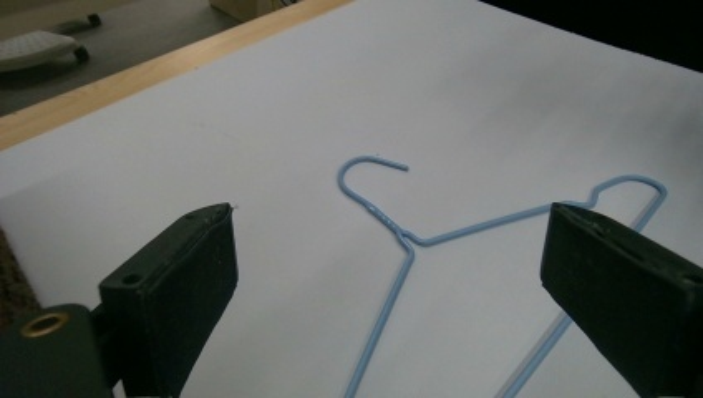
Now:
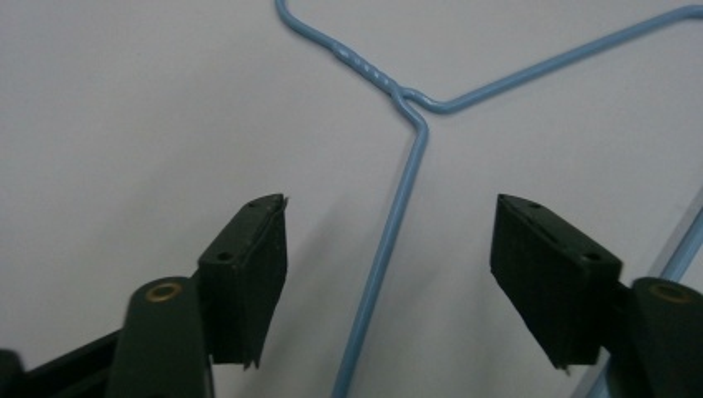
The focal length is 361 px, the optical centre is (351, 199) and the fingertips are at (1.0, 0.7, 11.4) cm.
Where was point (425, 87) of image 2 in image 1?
[416, 230]
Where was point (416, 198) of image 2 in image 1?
[404, 289]
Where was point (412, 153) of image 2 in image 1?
[403, 265]
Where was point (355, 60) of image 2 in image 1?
[378, 213]
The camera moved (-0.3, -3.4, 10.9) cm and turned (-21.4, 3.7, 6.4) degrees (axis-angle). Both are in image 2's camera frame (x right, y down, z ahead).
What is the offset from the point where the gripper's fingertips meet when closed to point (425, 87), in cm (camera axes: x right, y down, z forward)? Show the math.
Same point in image 1: (416, 230)
Lens distortion: small
With the camera's turn undone = (416, 230) rotated by (21.4, -3.7, -6.4) degrees = (390, 86)
Disparity in x = 390 − 425 = -35 px
Pixels from centre = 390 − 351 = 39 px
Depth = (focal length × move right − pixels from centre × move ahead) ÷ disparity = (361 × (-0.3) − 39 × 10.9) ÷ (-35) = (-108.3 − 425.1) ÷ (-35) = -533.4 ÷ (-35) = 15.2 cm
Right of the camera = (x − centre x) × depth ÷ focal length = (425 − 351) × 15.2 ÷ 361 = 3.1 cm
Down from the camera = (y − centre y) × depth ÷ focal length = (87 − 199) × 15.2 ÷ 361 = -4.7 cm
Offset = (right, down, depth) − fingertips = (3.1, -4.7, 15.2) − (1.0, 0.7, 11.4) = (2.1, -5.4, 3.8) cm
Between the fingers? no
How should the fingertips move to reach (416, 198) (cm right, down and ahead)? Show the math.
Same point in image 1: (404, 289)
Lens distortion: small
With the camera's turn undone = (404, 289) rotated by (21.4, -3.7, -6.4) degrees = (381, 147)
Disparity in y = 147 − 198 = -51 px
Pixels from centre = 147 − 199 = -52 px
Depth = (focal length × move down − pixels from centre × move ahead) ÷ disparity = (361 × (-3.4) − (-52) × 10.9) ÷ (-51) = (-1227.4 − (-566.8)) ÷ (-51) = -660.6 ÷ (-51) = 13.0 cm
Right of the camera = (x − centre x) × depth ÷ focal length = (416 − 351) × 13.0 ÷ 361 = 2.3 cm
Down from the camera = (y − centre y) × depth ÷ focal length = (198 − 199) × 13.0 ÷ 361 = 0.0 cm
Offset = (right, down, depth) − fingertips = (2.3, 0.0, 13.0) − (1.0, 0.7, 11.4) = (1.3, -0.7, 1.6) cm
Between the fingers? no
